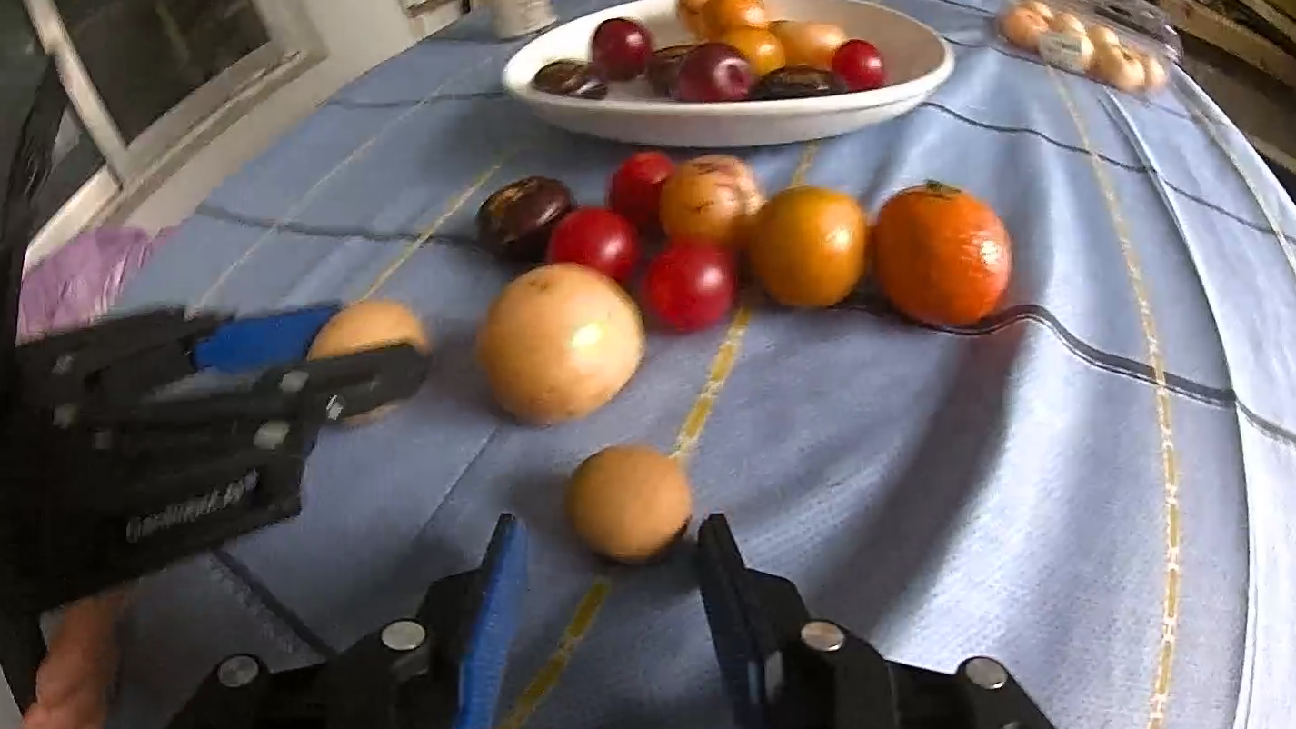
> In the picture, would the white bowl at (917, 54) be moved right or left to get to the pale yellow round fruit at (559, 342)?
left
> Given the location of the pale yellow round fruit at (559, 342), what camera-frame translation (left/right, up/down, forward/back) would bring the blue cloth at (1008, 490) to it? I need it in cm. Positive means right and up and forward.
-11.0, 3.7, 3.1
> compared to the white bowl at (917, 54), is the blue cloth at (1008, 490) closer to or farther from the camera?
closer
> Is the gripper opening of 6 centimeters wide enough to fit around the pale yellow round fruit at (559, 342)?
Yes.
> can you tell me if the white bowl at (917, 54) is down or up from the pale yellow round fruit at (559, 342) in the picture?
up
